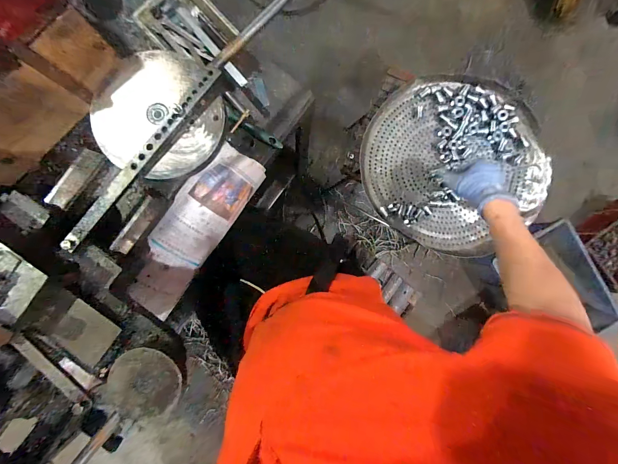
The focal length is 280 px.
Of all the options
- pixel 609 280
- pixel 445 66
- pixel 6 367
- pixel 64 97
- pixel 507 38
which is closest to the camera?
pixel 6 367

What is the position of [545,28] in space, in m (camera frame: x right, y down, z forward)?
(1.071, -0.923, 1.284)

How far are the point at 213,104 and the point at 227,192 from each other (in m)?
0.158

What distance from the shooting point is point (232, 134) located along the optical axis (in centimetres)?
53.5

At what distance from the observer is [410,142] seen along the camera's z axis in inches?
24.88

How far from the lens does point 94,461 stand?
1055mm

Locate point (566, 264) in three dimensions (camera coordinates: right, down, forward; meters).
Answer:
(1.071, 0.134, 1.191)

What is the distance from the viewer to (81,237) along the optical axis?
0.392m

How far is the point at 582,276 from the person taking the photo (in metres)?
1.166

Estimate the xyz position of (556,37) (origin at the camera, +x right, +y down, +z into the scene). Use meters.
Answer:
(1.131, -0.892, 1.296)

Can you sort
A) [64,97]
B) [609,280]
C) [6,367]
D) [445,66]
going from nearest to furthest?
[6,367] → [64,97] → [609,280] → [445,66]

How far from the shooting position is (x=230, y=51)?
42.0 centimetres

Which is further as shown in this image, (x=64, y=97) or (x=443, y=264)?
(x=443, y=264)

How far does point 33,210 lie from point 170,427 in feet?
4.167

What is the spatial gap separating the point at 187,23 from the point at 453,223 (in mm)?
677

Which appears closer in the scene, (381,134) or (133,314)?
(133,314)

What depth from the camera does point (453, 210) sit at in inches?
24.72

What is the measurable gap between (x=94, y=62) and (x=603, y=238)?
1827mm

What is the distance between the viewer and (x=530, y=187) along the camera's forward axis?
61.9cm

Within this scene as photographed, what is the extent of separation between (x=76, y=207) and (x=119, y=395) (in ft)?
0.940

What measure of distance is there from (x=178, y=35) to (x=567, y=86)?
1.817 m

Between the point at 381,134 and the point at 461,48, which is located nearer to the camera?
the point at 381,134

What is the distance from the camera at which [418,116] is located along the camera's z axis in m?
0.628
